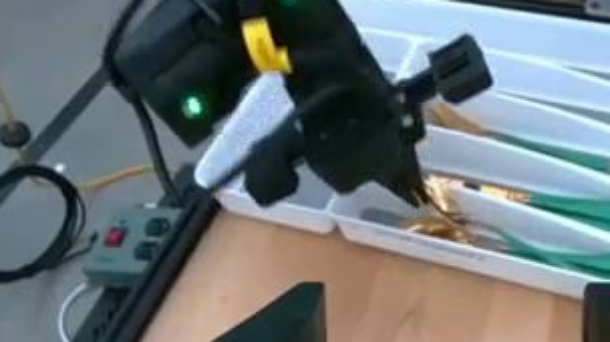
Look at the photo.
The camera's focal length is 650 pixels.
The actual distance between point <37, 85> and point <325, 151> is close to 82 inches.
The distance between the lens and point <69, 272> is 66 inches.
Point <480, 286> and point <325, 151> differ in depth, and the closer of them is point <325, 151>.
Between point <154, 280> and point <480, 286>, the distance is 10 inches.
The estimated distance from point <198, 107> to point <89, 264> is 23 inches.
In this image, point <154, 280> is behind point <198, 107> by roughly 6 inches.
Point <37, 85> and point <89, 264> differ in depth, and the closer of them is point <89, 264>.
